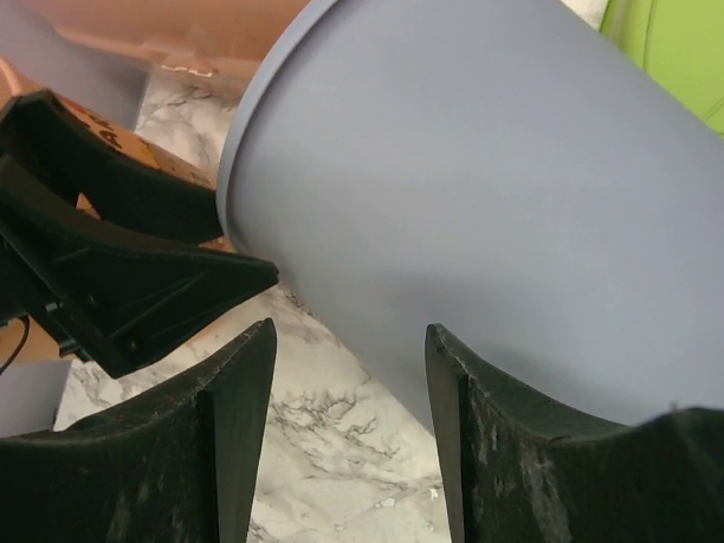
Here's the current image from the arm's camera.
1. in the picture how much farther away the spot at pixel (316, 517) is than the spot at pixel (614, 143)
~25.9 centimeters
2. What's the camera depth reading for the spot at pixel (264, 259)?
~22.3 centimeters
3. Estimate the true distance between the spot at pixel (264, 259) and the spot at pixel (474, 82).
~12.2 centimeters
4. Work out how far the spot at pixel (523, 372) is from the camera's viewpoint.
~16.1 centimeters
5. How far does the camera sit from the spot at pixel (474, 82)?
~16.3 centimeters
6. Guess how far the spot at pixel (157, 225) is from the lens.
~25.9 centimeters
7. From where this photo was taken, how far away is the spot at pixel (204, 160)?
~54.2 centimeters
